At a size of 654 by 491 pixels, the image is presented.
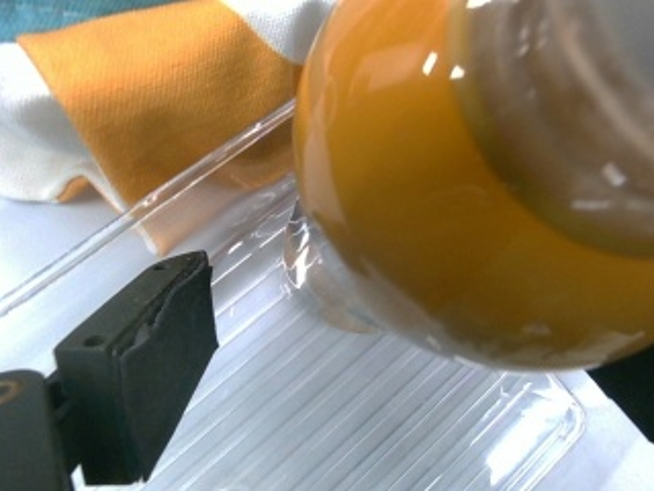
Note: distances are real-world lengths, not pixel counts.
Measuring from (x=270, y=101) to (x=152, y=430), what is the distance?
0.080m

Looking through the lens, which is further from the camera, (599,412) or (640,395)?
(599,412)

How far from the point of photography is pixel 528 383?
0.181 meters

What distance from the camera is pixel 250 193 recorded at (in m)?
0.178

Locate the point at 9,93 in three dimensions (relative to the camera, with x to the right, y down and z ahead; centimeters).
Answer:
(-6.5, -3.1, 9.4)

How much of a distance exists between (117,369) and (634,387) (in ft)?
0.281

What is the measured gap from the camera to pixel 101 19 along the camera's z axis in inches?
3.80

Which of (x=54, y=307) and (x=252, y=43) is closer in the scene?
(x=252, y=43)

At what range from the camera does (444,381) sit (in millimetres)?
177

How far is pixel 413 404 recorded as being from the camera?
174 millimetres

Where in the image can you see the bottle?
[485,205]

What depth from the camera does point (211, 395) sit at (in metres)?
0.165

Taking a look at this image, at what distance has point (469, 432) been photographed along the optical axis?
0.175m

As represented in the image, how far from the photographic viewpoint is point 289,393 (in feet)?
0.553

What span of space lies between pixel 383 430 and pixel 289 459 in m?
0.037

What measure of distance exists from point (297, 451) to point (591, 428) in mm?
125

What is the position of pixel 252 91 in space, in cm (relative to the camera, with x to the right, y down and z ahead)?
(-1.8, -3.8, 11.0)

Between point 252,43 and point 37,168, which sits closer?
point 252,43
